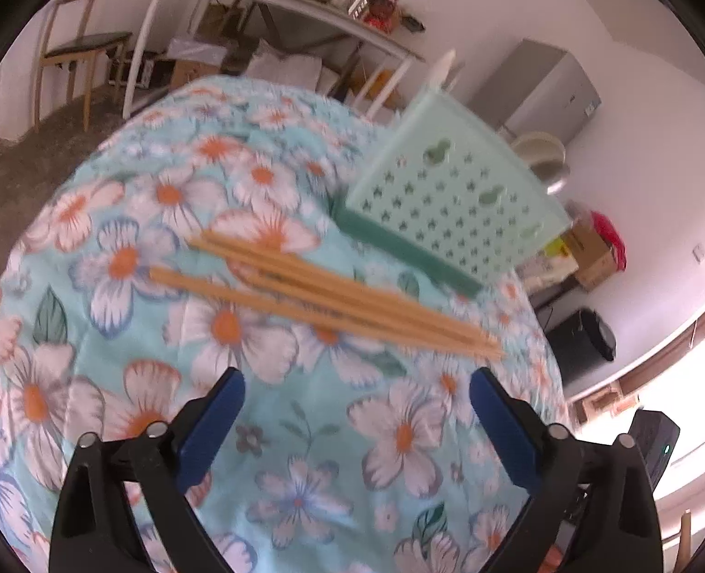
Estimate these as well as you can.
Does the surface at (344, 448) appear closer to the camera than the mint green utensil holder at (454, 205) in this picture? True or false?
True.
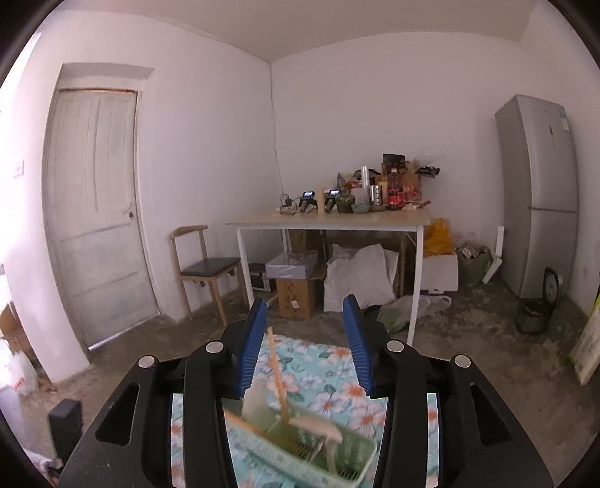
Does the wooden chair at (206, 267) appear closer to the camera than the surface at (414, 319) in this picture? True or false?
False.
